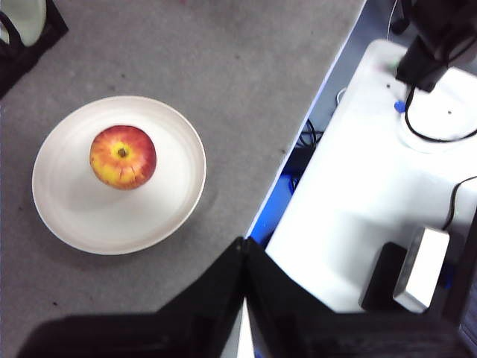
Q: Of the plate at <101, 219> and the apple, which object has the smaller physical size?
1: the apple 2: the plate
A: 1
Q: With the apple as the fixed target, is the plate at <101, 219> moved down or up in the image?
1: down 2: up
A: 2
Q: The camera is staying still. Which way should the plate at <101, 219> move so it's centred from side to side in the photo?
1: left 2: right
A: 2
